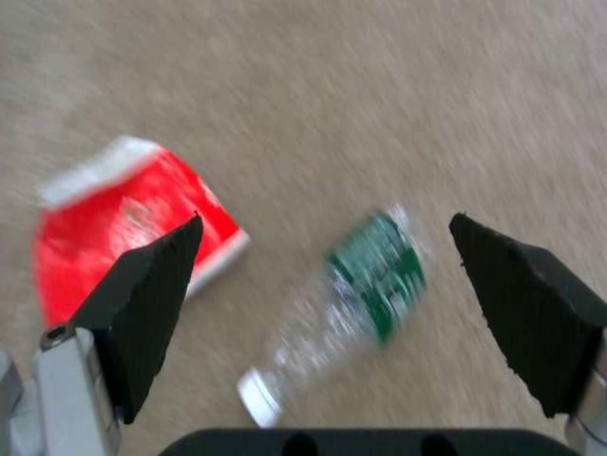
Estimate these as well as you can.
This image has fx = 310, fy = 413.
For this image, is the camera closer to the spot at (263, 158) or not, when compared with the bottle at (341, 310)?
No.

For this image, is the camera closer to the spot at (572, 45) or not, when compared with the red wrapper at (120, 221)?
No.

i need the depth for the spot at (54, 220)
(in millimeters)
229 millimeters.

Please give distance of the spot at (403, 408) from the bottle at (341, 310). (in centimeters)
7.4 centimeters.

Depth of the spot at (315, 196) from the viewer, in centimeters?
28.3 centimeters.

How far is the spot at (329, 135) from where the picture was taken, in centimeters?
30.4 centimeters.

